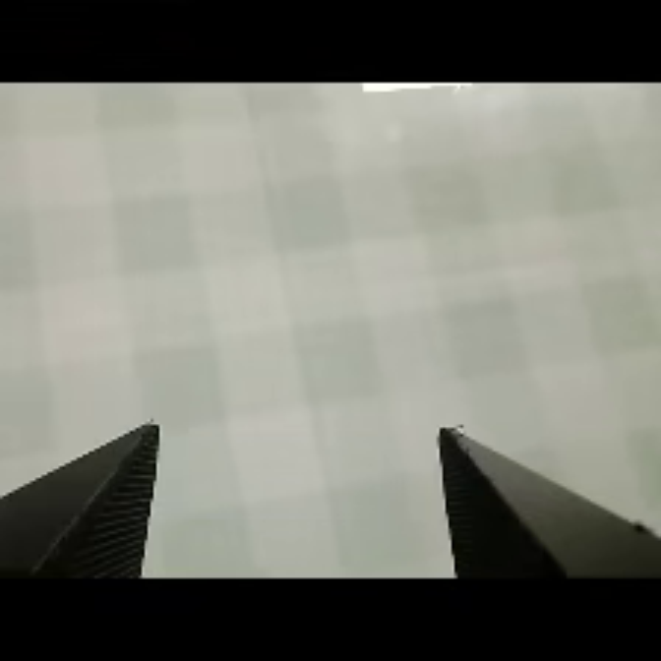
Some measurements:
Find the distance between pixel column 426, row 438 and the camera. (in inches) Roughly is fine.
13 inches
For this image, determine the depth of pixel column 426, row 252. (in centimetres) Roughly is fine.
37 centimetres
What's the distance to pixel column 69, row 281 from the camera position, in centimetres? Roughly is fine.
34 centimetres
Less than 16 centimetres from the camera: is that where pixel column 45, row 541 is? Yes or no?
Yes
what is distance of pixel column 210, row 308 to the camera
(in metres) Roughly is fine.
0.35 metres
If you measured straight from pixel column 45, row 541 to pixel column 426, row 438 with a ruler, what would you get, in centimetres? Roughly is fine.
28 centimetres
